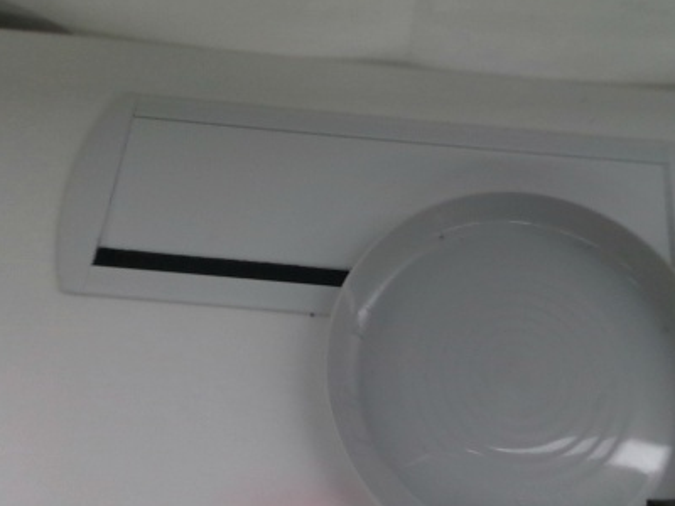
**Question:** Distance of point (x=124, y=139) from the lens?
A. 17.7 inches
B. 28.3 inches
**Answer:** A. 17.7 inches

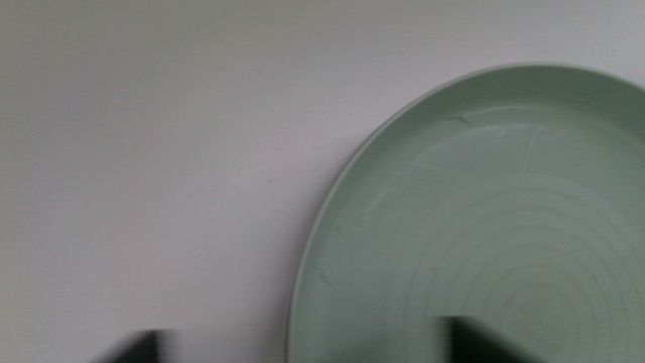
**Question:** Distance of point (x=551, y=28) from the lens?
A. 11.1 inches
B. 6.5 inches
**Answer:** B. 6.5 inches

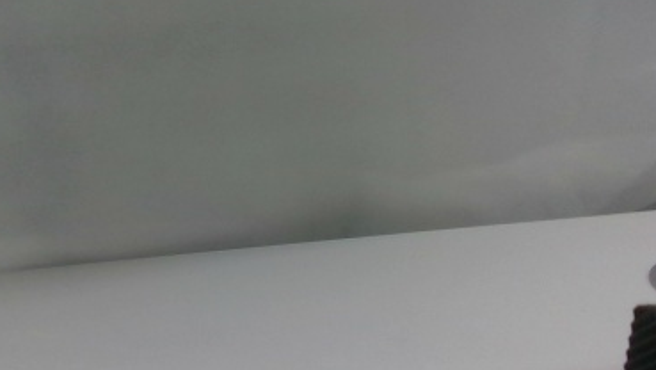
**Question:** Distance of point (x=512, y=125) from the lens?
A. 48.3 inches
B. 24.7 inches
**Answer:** B. 24.7 inches

